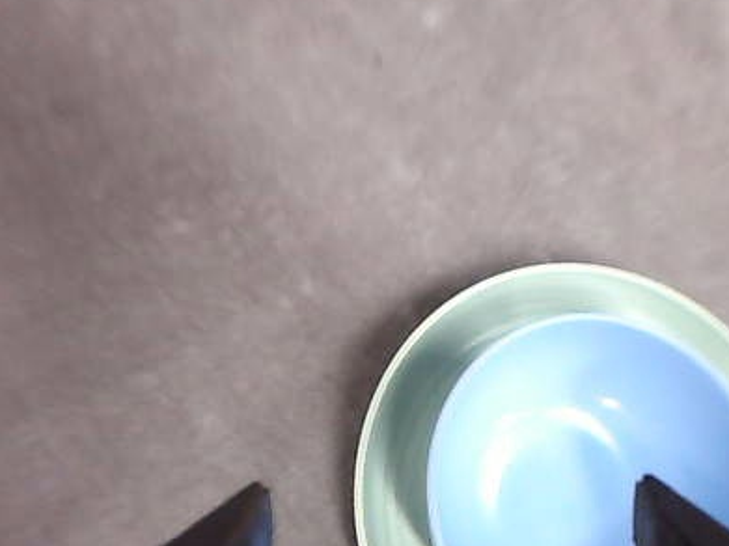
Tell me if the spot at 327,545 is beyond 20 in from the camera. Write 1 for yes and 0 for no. 0
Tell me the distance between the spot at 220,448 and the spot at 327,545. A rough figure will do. Roughly 6 cm.
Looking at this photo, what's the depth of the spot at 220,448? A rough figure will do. Roughly 34 cm.
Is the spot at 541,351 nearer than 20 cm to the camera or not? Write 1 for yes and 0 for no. 0
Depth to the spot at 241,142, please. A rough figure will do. Roughly 38 cm.
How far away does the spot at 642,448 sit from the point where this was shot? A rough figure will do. Roughly 35 cm.
